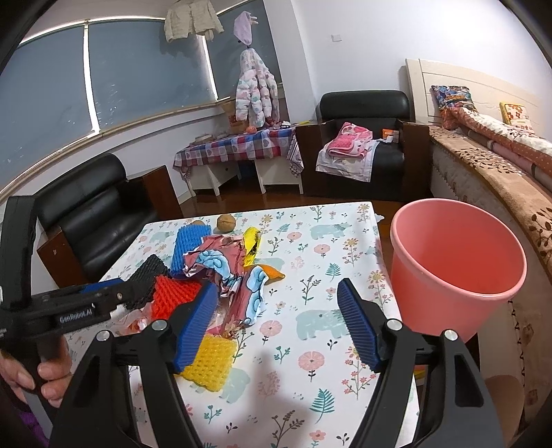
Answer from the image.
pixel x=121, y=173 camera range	1251 mm.
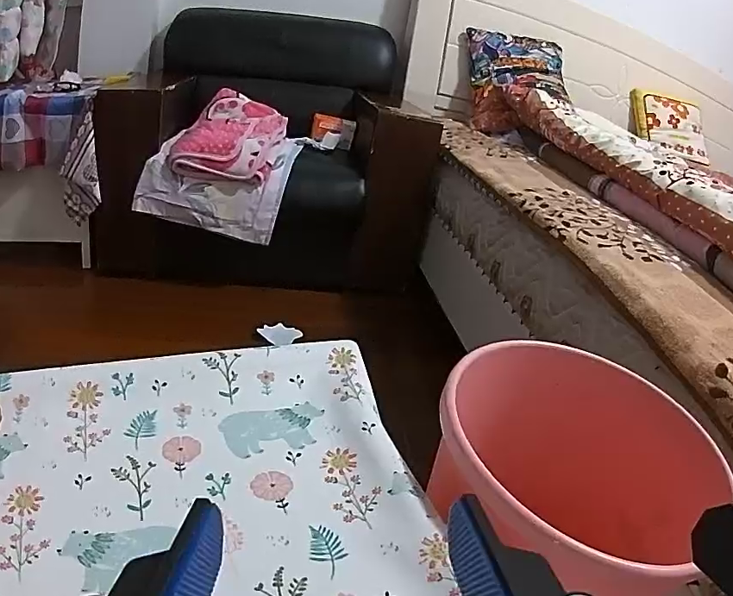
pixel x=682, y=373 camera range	549 mm.
